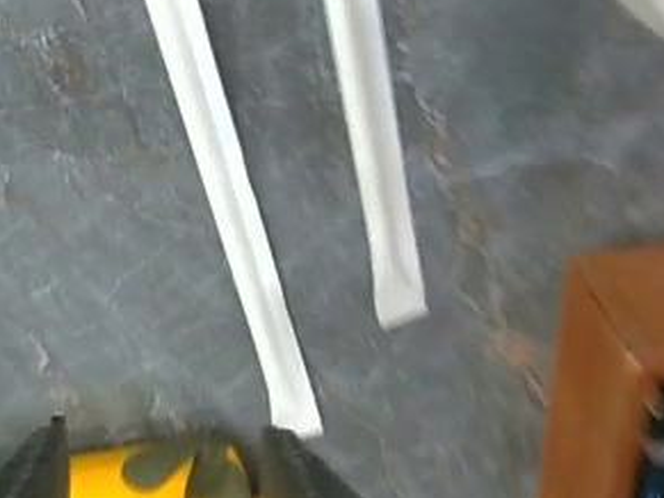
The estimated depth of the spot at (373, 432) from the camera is 28.8 cm.
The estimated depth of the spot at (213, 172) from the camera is 23.5 cm.
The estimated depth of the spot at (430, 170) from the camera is 24.4 cm.
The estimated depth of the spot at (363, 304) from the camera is 26.3 cm.
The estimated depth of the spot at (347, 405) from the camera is 28.1 cm.
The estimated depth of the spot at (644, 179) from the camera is 25.3 cm.
